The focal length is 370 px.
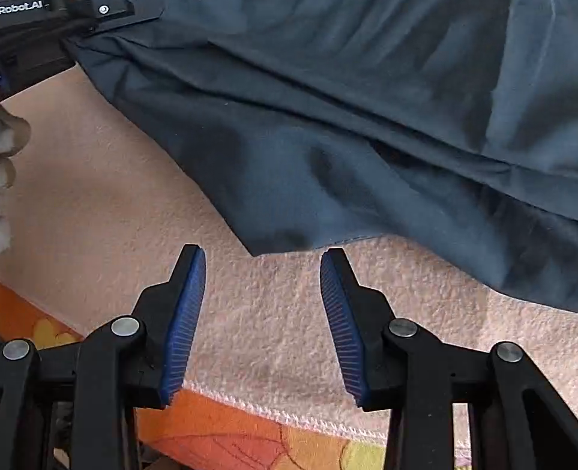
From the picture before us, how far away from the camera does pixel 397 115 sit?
131mm

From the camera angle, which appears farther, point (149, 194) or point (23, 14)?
point (149, 194)

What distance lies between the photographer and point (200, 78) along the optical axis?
0.513 feet

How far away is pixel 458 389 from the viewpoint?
0.239ft

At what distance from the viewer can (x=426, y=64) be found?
0.144 m

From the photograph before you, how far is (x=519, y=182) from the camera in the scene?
11.9 cm

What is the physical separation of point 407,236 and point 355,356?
64 mm

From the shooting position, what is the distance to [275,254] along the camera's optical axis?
0.485 ft

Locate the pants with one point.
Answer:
(436, 55)

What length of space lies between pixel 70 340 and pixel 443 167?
0.206m

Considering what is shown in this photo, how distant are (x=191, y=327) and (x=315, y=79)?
10.8 cm

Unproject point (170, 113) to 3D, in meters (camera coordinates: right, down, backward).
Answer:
(-0.056, -0.056, -0.160)

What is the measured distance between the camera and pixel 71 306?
17.9 centimetres

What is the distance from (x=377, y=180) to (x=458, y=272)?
48mm

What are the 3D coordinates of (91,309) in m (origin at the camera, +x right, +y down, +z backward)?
(-0.102, 0.043, -0.173)

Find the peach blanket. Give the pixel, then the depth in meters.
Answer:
(112, 157), 0.192 meters

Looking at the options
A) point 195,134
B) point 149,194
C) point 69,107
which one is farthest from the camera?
point 69,107

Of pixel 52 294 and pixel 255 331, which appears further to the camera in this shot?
pixel 52 294

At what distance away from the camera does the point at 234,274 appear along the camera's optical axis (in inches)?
6.11
